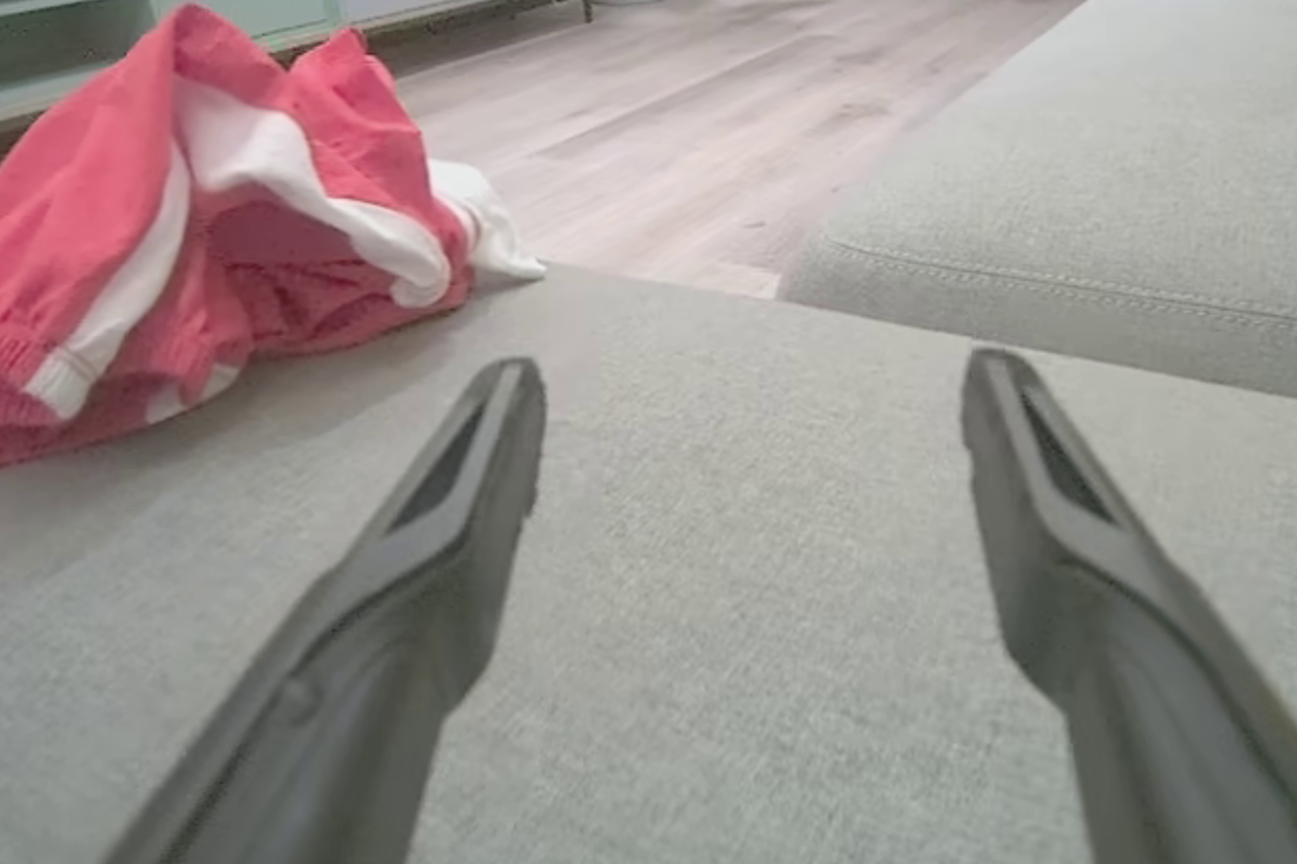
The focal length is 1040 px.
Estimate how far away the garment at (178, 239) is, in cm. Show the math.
Actual size ≈ 12.5 cm
Opposite edges: (111, 65), (233, 381)
Size in pixels = √((233 - 111)² + (381 - 65)²) = 339 px
Distance from the camera = focal length · actual size / size in pixels = 1040 · 12.5 / 339 = 38.3 cm
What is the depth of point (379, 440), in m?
0.365
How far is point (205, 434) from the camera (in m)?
0.379
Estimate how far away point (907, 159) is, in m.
0.720
